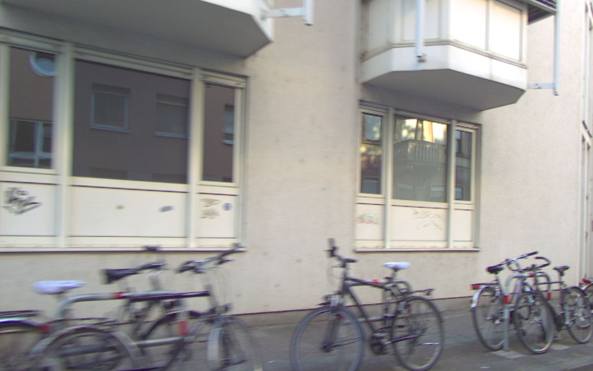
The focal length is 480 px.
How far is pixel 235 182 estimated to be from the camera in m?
6.05

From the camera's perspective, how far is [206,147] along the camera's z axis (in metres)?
9.28

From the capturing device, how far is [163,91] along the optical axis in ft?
18.4

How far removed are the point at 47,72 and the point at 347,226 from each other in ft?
13.6

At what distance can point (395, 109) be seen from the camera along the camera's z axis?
752 centimetres

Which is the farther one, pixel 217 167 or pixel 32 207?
pixel 217 167

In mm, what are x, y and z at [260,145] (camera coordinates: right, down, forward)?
(-457, -484, 6156)

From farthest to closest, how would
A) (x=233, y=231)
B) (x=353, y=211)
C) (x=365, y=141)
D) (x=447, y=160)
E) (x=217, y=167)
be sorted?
(x=365, y=141)
(x=217, y=167)
(x=447, y=160)
(x=353, y=211)
(x=233, y=231)

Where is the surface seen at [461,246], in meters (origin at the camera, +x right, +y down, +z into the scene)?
(2.83, 1.00, 8.16)

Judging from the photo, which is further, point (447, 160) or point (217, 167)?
point (217, 167)

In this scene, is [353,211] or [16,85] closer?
[353,211]

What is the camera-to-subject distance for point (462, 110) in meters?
8.27

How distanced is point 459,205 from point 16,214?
21.9ft

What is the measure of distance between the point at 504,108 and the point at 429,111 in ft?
6.13

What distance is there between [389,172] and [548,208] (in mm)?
4082

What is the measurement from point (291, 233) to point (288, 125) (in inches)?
54.3

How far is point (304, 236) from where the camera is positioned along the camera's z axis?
6.47 m

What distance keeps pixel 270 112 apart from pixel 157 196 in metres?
1.80

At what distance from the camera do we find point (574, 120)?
10.1 metres

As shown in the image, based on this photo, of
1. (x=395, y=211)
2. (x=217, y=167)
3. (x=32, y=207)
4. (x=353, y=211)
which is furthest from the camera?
(x=217, y=167)

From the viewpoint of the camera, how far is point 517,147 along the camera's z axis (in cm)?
906

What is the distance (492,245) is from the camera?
860 centimetres

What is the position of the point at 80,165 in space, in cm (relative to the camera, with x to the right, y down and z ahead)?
(-233, -21, 514)
